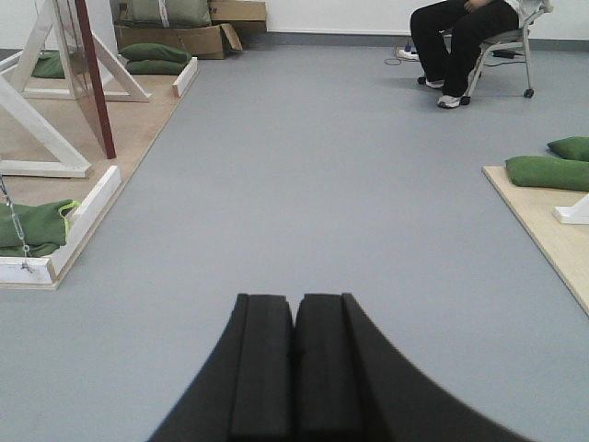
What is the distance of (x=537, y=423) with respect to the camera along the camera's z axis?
105.7cm

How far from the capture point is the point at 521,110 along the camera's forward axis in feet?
9.261

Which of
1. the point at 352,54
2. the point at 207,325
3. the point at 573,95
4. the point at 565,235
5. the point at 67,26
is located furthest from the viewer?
the point at 352,54

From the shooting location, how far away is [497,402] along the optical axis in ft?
3.612

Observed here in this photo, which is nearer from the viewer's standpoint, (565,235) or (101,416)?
(101,416)

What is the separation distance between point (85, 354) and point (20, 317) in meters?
0.260

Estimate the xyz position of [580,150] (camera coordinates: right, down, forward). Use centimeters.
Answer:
(135.7, -26.2, 217.3)

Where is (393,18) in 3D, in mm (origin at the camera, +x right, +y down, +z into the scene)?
(873, -1635, 4003)

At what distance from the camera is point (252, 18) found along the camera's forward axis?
3726 millimetres

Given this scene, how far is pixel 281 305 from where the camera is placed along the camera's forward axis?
0.462 ft

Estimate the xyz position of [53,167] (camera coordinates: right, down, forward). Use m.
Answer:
(-1.014, -0.165, 1.947)

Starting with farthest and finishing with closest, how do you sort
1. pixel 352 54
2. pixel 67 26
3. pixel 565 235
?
pixel 352 54 → pixel 67 26 → pixel 565 235

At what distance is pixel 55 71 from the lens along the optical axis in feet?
10.197

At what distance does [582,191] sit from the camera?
6.375 feet

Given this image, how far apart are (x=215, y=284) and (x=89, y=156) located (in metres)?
1.112

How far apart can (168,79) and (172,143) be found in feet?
3.353

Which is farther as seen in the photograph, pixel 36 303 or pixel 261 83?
pixel 261 83

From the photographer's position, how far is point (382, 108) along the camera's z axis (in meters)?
2.812

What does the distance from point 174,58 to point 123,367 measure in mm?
2512

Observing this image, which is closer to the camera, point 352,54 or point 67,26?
point 67,26

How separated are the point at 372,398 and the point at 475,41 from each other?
2884 millimetres

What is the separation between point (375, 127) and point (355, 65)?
1227mm

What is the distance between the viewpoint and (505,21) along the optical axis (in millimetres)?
2652
